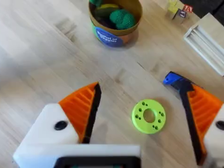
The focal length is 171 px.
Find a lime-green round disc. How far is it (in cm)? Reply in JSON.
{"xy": [148, 116], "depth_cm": 44.7}
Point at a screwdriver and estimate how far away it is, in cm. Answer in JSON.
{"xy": [177, 80], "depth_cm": 47.5}
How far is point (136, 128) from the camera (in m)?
0.435
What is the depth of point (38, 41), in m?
0.458
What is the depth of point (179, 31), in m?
0.589
